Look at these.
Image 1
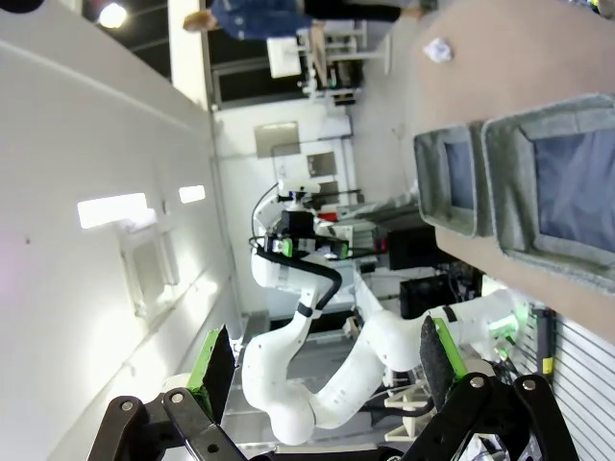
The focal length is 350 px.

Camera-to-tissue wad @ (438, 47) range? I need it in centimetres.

About 67.9 cm.

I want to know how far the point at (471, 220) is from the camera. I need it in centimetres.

Roughly 73.9 cm.

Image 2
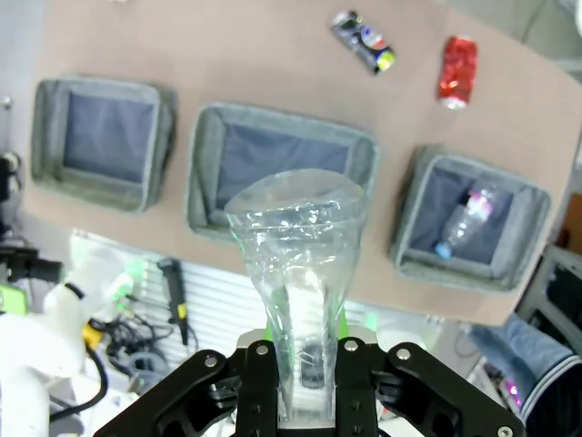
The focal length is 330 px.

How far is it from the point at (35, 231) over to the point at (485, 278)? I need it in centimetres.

Around 226.7 cm.

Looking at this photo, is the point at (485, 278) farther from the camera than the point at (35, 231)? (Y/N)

N.

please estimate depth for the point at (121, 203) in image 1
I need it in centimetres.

The camera is 263.5 cm from the point at (121, 203) in image 1.

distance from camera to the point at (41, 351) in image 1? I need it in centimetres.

Its depth is about 139.4 cm.

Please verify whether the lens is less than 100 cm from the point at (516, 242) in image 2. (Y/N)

Y.

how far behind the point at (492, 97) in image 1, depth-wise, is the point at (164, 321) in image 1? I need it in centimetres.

The gap is 239.7 cm.

